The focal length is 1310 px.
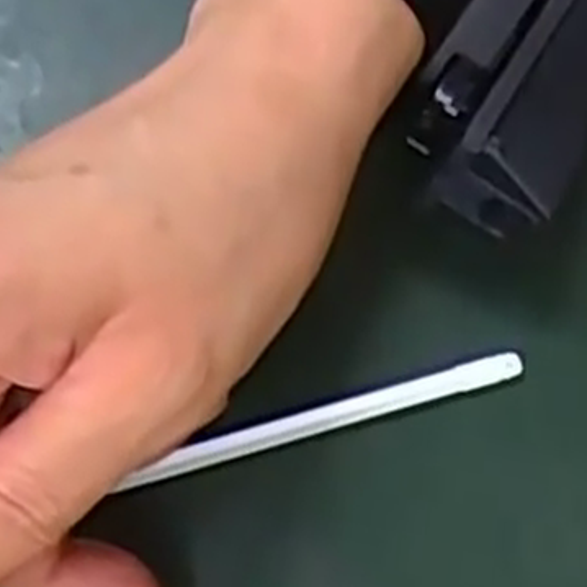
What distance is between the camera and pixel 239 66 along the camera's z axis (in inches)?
9.78

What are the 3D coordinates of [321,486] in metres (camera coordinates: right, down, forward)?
(0.006, 0.042, 0.295)

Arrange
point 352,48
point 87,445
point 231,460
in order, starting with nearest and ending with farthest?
point 87,445 < point 352,48 < point 231,460

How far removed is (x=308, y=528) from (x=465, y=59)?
0.352 ft

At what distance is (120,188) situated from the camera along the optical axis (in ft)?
0.76

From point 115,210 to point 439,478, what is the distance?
0.11 m

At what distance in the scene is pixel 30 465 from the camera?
229mm

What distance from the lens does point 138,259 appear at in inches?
9.02

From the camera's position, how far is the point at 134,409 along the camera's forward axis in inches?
9.08

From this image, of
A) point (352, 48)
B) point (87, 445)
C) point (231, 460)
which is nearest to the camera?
point (87, 445)

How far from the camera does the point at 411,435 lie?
299mm

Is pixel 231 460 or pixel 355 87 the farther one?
pixel 231 460

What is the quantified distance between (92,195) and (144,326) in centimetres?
2.5

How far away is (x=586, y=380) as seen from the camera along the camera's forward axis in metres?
0.31

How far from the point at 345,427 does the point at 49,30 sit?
0.13 m

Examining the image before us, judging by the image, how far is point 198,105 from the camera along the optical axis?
9.61 inches

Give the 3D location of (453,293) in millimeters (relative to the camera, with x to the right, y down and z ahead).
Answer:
(37, 0, 309)

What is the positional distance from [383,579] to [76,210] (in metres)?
0.11

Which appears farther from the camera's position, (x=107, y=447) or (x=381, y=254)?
(x=381, y=254)

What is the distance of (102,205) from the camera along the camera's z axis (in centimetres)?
23.1

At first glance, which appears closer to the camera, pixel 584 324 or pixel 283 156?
pixel 283 156

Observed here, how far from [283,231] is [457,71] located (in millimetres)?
71

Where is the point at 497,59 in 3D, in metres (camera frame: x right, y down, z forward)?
(0.044, -0.051, 0.286)
